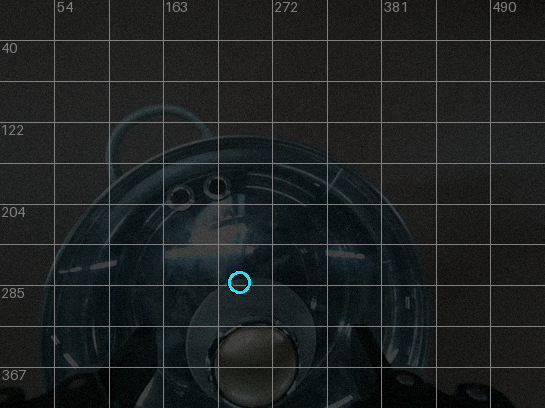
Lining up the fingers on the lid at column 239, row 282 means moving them 1cm to the left and 2cm up.
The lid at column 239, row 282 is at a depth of 18cm.
